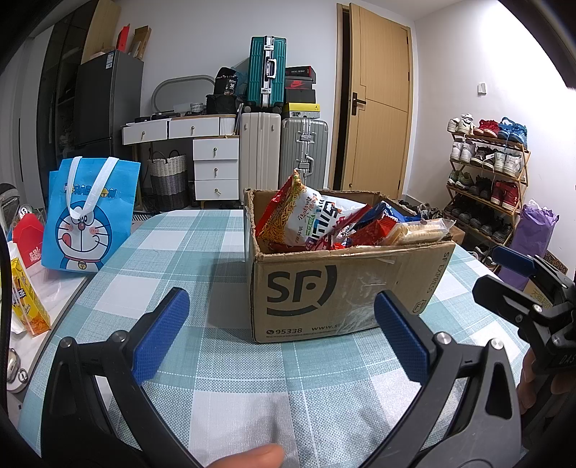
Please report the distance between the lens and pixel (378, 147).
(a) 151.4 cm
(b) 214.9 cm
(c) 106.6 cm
b
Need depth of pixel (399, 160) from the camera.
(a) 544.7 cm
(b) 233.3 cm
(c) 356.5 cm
b
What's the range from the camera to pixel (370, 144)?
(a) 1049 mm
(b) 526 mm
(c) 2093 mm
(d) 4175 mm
c
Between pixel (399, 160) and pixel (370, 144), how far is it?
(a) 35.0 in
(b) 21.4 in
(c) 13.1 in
b
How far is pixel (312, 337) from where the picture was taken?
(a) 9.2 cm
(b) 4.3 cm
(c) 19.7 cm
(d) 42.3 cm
c
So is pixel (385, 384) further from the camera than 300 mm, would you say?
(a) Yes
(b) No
b
